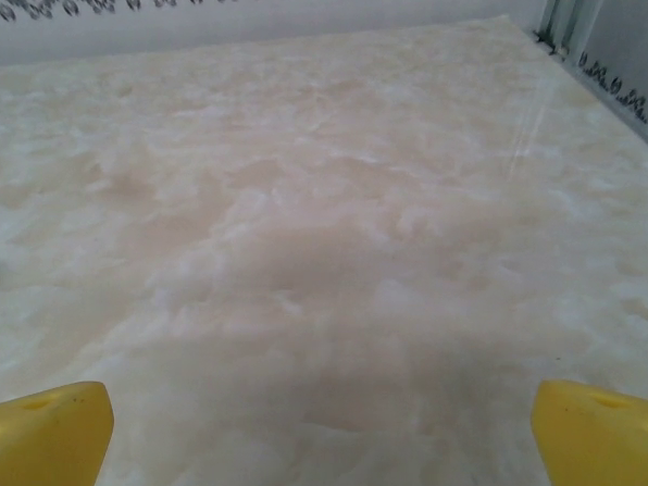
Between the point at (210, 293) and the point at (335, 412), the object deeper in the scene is the point at (210, 293).
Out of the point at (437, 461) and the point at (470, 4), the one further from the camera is the point at (470, 4).
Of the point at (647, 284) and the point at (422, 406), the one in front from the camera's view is the point at (422, 406).
